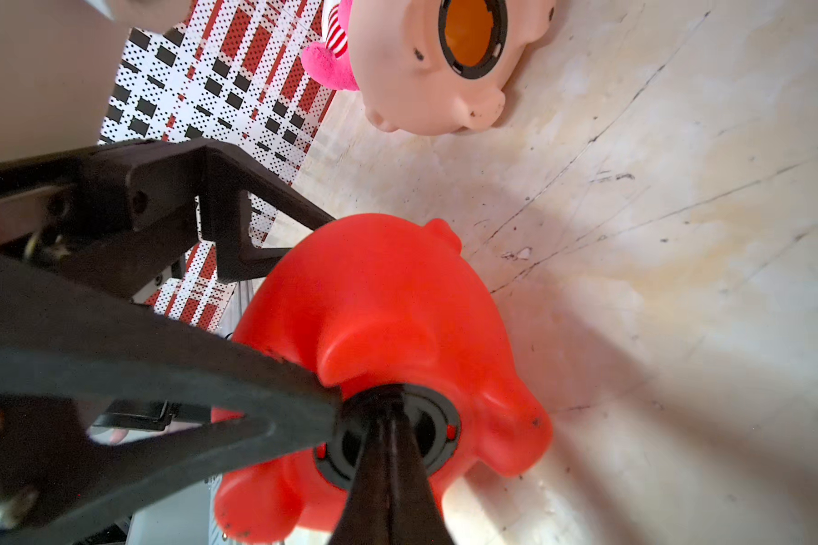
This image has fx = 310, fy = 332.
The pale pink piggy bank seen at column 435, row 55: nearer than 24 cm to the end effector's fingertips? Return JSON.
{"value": true}

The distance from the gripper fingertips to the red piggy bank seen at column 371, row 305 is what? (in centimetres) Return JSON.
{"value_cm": 4.5}

